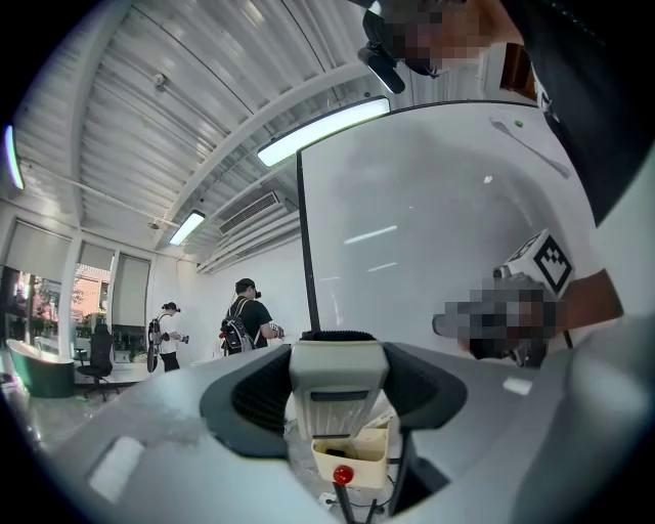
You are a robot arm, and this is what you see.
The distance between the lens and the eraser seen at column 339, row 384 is 6.6 centimeters.
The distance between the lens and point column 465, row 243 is 23.9 centimeters.
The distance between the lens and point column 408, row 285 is 26.7 centimeters.
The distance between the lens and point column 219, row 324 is 253.9 centimeters.
